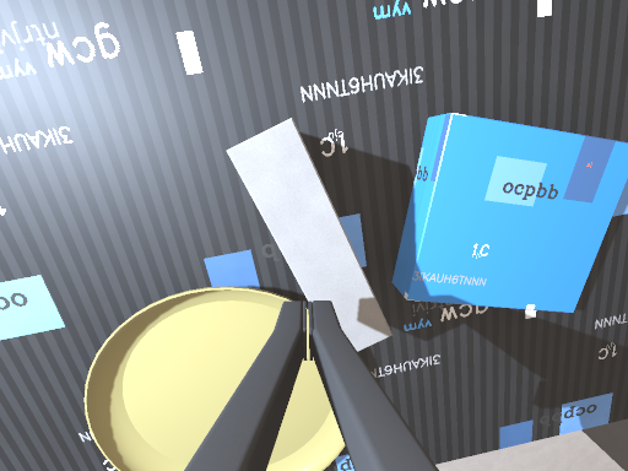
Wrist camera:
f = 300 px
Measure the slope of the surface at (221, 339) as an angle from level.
0°
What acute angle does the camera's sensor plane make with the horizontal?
17°
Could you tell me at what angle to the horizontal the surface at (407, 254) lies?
90°
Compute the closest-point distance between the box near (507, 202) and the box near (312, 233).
2.6 centimetres
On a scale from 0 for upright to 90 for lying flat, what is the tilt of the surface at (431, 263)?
90°
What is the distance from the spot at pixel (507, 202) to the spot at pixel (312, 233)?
14.1 centimetres
